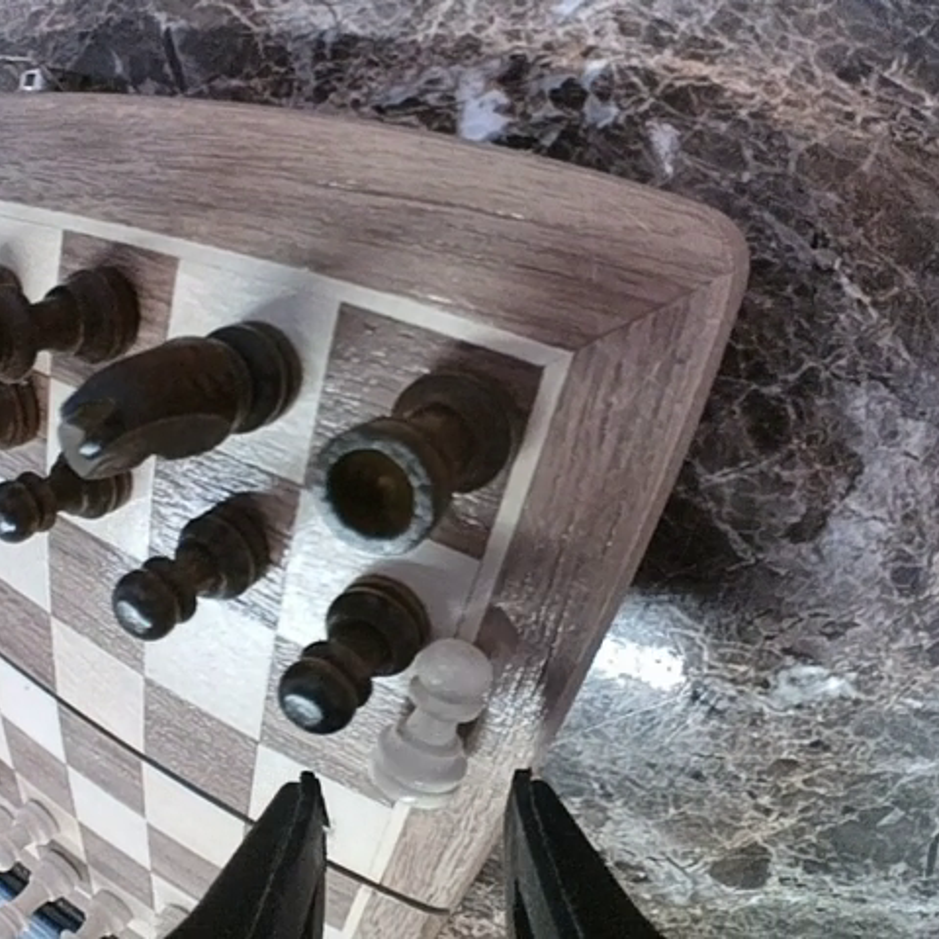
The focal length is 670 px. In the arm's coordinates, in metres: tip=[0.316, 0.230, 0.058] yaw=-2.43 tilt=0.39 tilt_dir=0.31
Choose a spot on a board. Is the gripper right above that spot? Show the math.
Board: at (405, 255)
Going straight down, the gripper lands at: (419, 800)
Offset right in the image ≈ -0.007 m
Offset up in the image ≈ 0.079 m
Image right, in the arm's axes = (cos(yaw), sin(yaw)) = (cos(-2.43), sin(-2.43)) = (-0.757, -0.653)
Image up, in the arm's axes = (-sin(yaw), cos(yaw)) = (0.653, -0.757)
Move = offset right × image right + offset up × image up = -0.007 × (-0.757, -0.653) + 0.079 × (0.653, -0.757) = (0.057, -0.055) m
New position = tip + move = (0.316, 0.230) + (0.057, -0.055) = (0.373, 0.175) m
Length of the move = √(0.057² + (-0.055)²) = 0.079 m
Lined up (within 0.02 m)? 0.079 ≥ 0.02, so no
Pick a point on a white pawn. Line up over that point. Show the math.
White pawn: at (419, 754)
Going straight down, the gripper lands at: (419, 800)
Offset right in the image ≈ -0.001 m
Offset up in the image ≈ 0.008 m
Image right, in the arm's axes = (cos(yaw), sin(yaw)) = (cos(-2.43), sin(-2.43)) = (-0.757, -0.653)
Image up, in the arm's axes = (-sin(yaw), cos(yaw)) = (0.653, -0.757)
Move = offset right × image right + offset up × image up = -0.001 × (-0.757, -0.653) + 0.008 × (0.653, -0.757) = (0.006, -0.005) m
New position = tip + move = (0.316, 0.230) + (0.006, -0.005) = (0.322, 0.225) m
Length of the move = √(0.006² + (-0.005)²) = 0.008 m
Lined up to begin with (within 0.02 m)? 0.008 < 0.02, so yes
